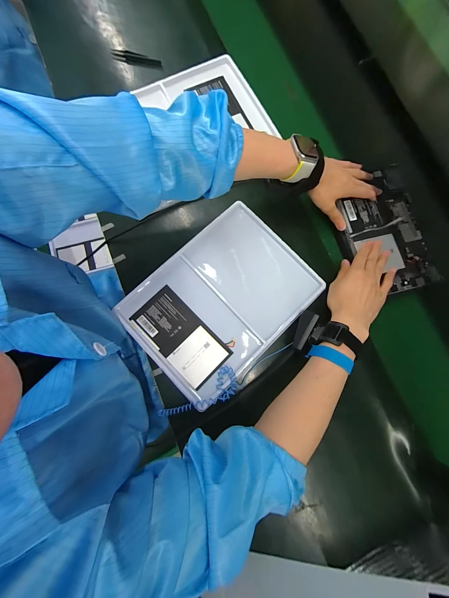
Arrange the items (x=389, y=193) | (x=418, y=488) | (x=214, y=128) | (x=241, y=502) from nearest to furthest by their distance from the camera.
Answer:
(x=241, y=502) → (x=214, y=128) → (x=418, y=488) → (x=389, y=193)

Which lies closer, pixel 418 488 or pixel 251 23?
pixel 418 488

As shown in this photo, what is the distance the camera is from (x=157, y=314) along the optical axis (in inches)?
15.52

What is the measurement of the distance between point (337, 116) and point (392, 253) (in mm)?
403

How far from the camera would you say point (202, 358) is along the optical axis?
1.258 ft

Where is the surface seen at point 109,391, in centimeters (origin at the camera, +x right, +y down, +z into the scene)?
(-14.0, 11.3, 26.6)

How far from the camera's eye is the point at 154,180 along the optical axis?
0.757ft

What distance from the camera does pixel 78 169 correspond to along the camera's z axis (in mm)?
197

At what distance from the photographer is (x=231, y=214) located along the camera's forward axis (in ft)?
1.400

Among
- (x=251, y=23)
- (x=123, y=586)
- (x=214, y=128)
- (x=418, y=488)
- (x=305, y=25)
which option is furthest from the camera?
(x=305, y=25)

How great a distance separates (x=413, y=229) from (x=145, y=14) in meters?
0.820

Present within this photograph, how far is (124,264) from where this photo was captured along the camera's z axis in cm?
41.4

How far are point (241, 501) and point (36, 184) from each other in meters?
0.335

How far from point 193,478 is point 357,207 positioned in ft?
1.685

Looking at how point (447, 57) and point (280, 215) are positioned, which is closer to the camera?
point (280, 215)

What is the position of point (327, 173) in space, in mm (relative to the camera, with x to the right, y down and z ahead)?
(164, -201, 348)

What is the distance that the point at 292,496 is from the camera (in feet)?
0.792

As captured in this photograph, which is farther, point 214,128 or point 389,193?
point 389,193

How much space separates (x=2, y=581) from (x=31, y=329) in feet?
0.510

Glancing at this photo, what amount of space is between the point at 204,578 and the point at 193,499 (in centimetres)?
6.0

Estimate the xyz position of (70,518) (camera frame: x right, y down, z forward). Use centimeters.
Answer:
(-11.5, 16.3, 16.2)

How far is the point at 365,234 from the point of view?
0.421 metres

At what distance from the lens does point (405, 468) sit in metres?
0.364
